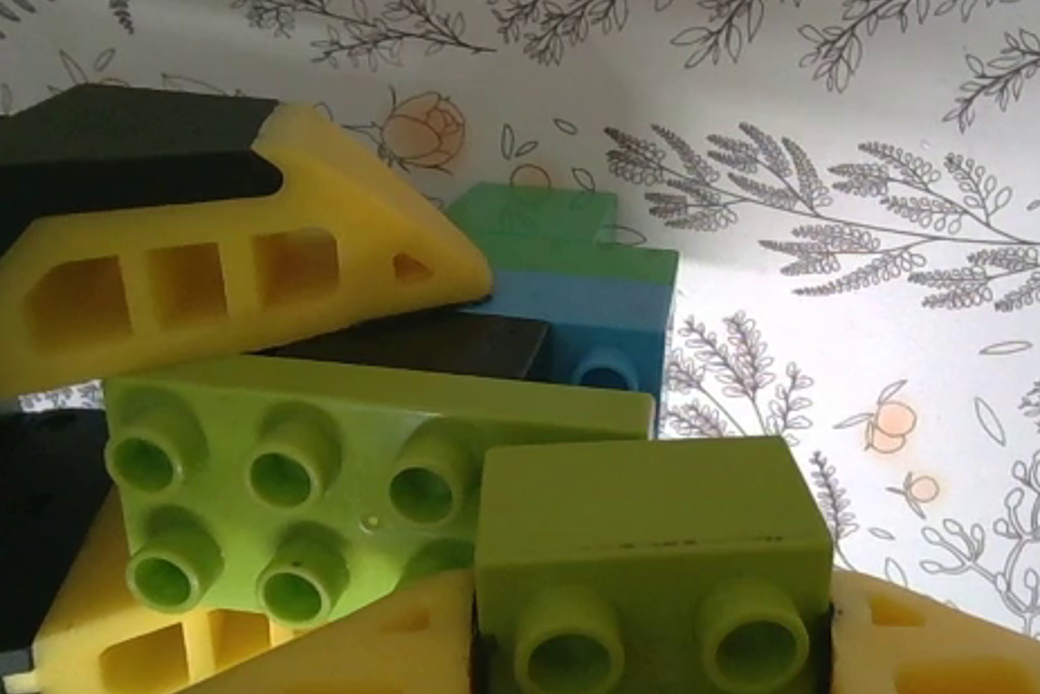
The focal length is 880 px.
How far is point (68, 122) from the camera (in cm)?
10.4
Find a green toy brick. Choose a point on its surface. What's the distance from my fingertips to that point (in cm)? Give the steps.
Where the fingertips would meet: at (646, 618), depth ≈ 9.3 cm
Green toy brick: at (652, 576), depth ≈ 7.6 cm
Forward = object depth − fingertip depth = 7.6 − 9.3 = -1.7 cm
Right of the fingertips ≈ 0.0 cm
Down from the fingertips ≈ -1.0 cm
Distance = √(forward² + right² + down²) = √((-1.7)² + 0.0² + (-1.0)²) = 2.0 cm
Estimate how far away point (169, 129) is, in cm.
10.6
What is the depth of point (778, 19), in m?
0.180
